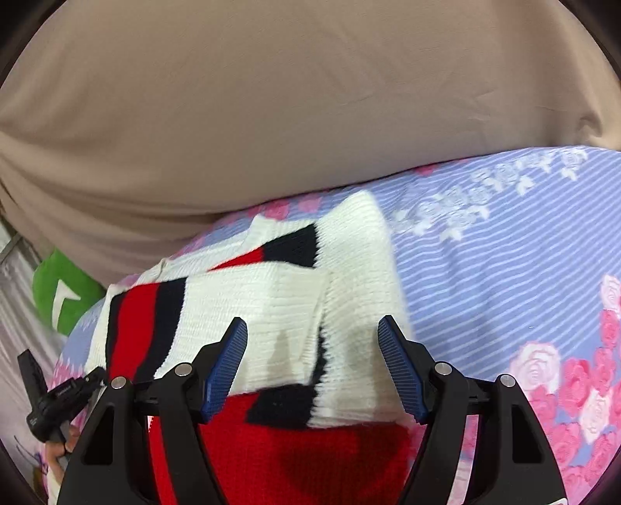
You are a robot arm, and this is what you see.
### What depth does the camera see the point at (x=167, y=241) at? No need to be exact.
0.39 meters

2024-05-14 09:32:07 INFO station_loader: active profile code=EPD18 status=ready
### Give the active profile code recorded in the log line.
EPD18

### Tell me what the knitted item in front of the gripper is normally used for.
It looks like a sweater, which is normally worn to keep the upper body warm.

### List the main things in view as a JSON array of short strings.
["white, red and black knitted garment", "blue striped cloth with roses", "beige fabric-like surface", "green object with a white mark", "black gripper fingers with blue pads", "second black gripper", "hand"]

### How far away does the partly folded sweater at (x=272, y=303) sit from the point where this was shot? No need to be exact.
0.15 meters

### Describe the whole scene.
A knitted garment in white, red and black lies partly folded on a blue striped cloth with pink and white roses. Two black gripper fingers with blue pads reach in from the bottom, and a large beige surface fills the top of the view. At the left are a green object with a white mark and part of another black gripper, with a hand by it.

